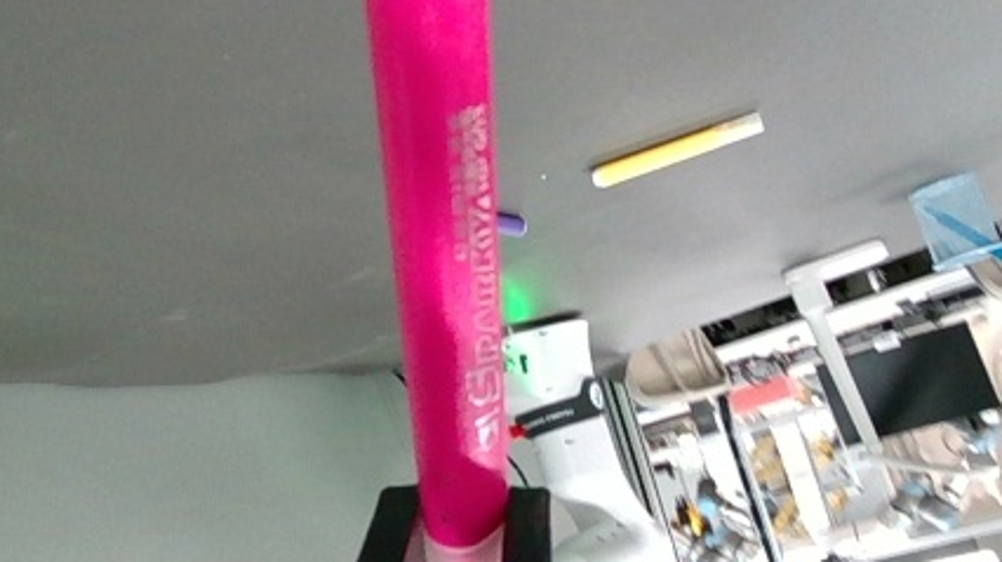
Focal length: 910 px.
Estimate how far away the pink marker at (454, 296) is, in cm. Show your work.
True size ≈ 1.5 cm
Edge pixels: (397, 300), (500, 294)
Size in the image = √((500 − 397)² + (300 − 294)²) = 103 px
Distance from the camera = focal length × true size ÷ size in the image = 910 × 1.5 ÷ 103 = 13.3 cm
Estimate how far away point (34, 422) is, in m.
0.802
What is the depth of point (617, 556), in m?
1.193
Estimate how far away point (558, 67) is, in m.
0.496
